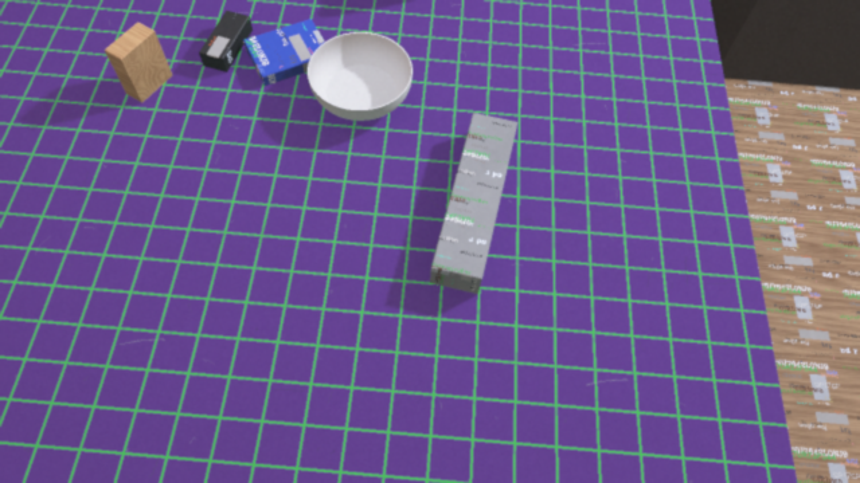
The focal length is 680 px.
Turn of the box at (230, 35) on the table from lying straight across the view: 73°
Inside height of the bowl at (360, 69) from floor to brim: 3.0 cm
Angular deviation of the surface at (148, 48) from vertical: 0°
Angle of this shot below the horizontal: 61°
